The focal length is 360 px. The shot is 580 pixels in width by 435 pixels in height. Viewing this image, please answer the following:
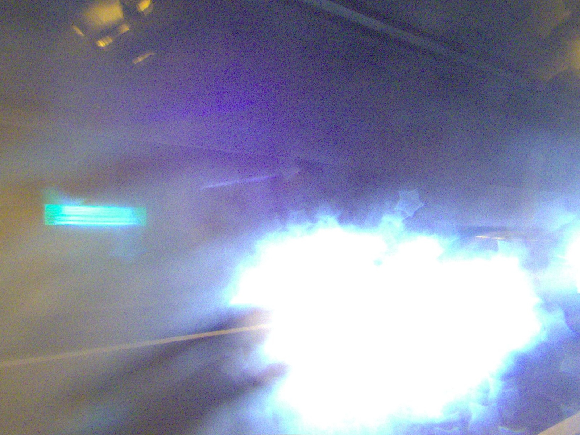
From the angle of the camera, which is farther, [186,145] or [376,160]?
[376,160]

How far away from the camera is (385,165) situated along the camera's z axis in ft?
28.1

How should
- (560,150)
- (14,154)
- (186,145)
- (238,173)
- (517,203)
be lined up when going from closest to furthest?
(14,154) < (186,145) < (238,173) < (517,203) < (560,150)

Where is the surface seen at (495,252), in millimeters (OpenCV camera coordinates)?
(2855, 463, 4929)

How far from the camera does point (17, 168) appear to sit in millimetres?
5053

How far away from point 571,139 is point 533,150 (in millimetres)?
2263

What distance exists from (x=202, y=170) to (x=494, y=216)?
911 centimetres

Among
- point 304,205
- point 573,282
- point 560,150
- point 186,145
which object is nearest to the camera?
point 573,282

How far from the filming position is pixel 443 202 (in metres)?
9.74

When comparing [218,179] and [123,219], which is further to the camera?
[218,179]

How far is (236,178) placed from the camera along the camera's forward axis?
22.1 feet

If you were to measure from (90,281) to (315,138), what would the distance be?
4.83 m

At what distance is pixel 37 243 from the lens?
514 centimetres

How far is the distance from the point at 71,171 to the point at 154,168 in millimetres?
1171

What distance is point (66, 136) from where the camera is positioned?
5.30 m

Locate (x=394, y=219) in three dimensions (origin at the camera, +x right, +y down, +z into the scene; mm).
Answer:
(2582, 54, 8811)

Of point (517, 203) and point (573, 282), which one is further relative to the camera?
point (517, 203)

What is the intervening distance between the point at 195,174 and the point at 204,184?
0.23 m

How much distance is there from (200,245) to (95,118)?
2520 millimetres

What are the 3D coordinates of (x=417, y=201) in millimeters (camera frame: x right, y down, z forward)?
(3288, -406, 9182)

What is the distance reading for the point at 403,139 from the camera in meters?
8.68

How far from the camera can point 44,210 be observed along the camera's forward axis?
522 cm

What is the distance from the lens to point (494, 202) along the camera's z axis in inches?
430
